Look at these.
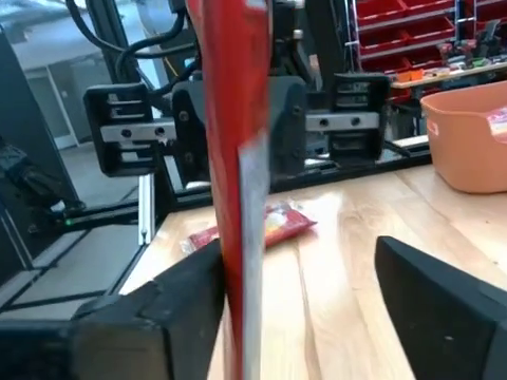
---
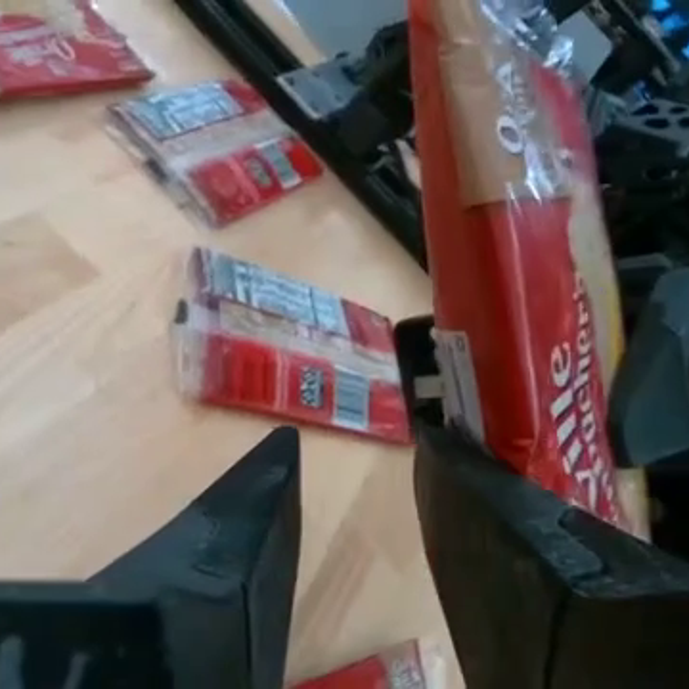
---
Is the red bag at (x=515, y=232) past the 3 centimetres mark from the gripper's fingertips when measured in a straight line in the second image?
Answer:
yes
